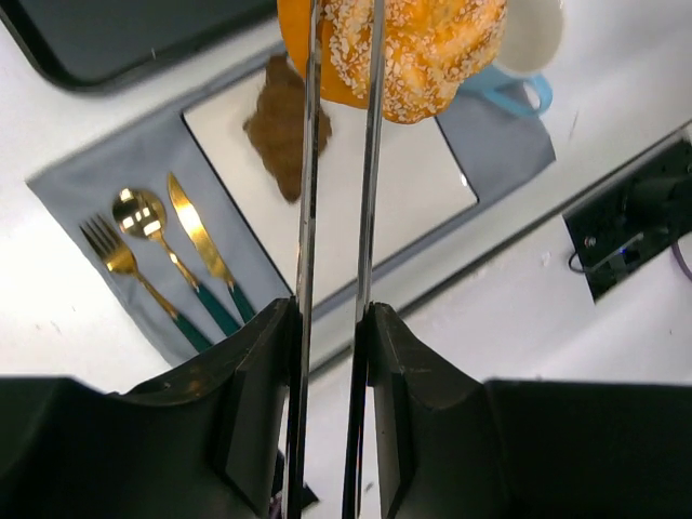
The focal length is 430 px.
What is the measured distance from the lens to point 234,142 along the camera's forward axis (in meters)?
0.379

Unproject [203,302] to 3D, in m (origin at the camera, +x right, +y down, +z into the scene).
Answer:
(-0.135, 0.037, 0.402)

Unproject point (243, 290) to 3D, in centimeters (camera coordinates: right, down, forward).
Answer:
(-9.9, 2.6, 41.4)

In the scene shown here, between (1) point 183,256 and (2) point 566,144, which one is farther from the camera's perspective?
(2) point 566,144

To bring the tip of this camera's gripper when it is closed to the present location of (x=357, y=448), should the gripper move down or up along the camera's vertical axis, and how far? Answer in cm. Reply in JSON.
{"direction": "down", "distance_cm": 4.7}

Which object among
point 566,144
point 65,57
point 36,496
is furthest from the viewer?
point 566,144

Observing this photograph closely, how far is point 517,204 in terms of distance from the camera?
48.1 cm

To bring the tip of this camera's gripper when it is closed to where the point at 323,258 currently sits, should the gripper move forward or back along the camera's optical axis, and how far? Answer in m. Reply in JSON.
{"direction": "forward", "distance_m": 0.270}

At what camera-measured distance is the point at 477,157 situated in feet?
1.479

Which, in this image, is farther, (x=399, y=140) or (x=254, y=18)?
(x=399, y=140)

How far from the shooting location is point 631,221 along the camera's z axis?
50.4 cm

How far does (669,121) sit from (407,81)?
48.3cm

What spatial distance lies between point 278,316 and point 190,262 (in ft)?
0.970

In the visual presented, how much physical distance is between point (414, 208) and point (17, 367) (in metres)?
0.396

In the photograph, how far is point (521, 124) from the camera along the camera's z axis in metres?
0.456

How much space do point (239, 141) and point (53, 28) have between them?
0.554 feet

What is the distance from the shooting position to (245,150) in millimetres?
383

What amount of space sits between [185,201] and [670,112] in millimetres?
579

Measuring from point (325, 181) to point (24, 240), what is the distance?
0.880 feet

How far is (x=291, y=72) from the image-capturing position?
0.359m

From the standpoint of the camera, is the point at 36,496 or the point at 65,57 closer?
the point at 36,496

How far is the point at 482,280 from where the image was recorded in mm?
479

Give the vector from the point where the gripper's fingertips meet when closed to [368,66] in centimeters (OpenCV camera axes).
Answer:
(1.8, -11.9, 7.0)

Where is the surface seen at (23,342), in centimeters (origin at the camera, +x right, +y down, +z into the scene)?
(-28.6, 7.0, 37.2)

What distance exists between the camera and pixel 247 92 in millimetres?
374

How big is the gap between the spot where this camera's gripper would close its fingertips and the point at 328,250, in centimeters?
27.2

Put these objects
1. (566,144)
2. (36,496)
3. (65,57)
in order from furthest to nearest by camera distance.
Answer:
1. (566,144)
2. (65,57)
3. (36,496)
